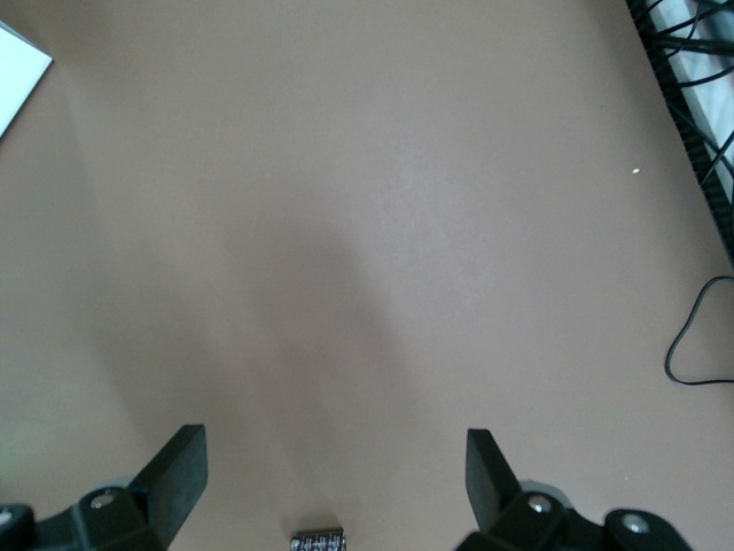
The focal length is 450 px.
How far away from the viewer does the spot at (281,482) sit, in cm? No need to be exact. 52 centimetres.
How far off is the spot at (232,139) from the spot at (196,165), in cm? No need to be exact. About 5 centimetres apart.
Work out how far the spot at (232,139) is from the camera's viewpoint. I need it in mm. Roughly 502 millimetres from the viewpoint.
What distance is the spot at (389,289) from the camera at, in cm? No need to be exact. About 50 centimetres.
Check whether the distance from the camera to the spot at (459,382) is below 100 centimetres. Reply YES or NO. YES
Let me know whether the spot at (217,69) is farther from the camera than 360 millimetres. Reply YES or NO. YES
